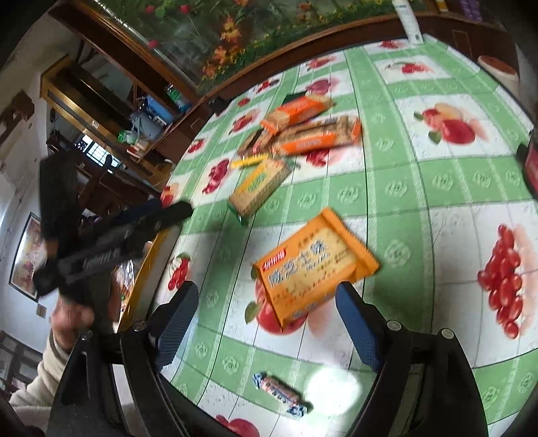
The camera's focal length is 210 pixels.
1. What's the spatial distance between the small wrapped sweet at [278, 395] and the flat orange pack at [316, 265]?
115 millimeters
